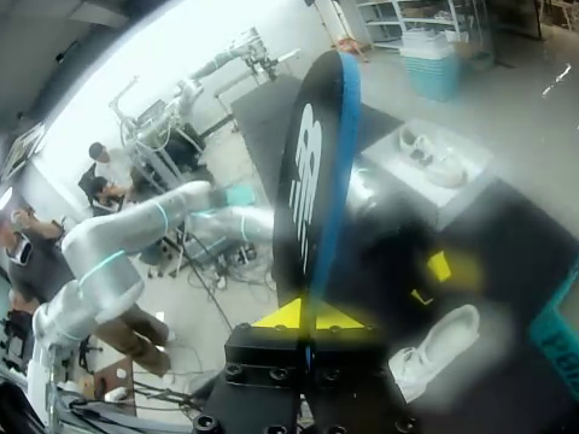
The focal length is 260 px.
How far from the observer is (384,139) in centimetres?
82.9

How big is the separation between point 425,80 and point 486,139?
96.7cm

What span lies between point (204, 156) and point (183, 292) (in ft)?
8.290

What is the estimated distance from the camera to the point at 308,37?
3.806 meters

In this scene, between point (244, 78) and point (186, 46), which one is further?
point (244, 78)

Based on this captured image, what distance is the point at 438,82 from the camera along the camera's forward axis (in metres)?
1.981

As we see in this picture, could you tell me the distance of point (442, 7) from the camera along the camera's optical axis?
2117 millimetres

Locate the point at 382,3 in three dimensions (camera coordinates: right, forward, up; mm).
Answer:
(1597, 3162, 3893)

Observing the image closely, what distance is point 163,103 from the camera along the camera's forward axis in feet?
11.809

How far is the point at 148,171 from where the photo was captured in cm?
187.8

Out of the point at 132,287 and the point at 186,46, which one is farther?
the point at 186,46

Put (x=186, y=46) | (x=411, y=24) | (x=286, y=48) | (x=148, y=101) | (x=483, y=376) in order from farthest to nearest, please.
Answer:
(x=286, y=48)
(x=148, y=101)
(x=186, y=46)
(x=411, y=24)
(x=483, y=376)

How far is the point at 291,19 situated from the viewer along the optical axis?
349.2 centimetres

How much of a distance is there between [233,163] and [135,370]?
2.681m

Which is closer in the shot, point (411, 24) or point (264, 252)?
point (264, 252)

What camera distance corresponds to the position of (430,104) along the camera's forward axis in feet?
7.324

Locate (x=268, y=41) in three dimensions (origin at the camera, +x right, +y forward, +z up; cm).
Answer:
(-43.3, 363.7, 301.1)

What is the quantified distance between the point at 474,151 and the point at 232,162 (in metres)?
2.988

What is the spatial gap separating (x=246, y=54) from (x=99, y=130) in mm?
3653

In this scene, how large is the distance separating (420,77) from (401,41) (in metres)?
2.227

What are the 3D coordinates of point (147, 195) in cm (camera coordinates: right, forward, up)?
(-132.8, 211.3, 18.4)

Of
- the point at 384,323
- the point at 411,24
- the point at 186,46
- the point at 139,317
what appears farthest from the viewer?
the point at 186,46

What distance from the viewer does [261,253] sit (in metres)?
1.991
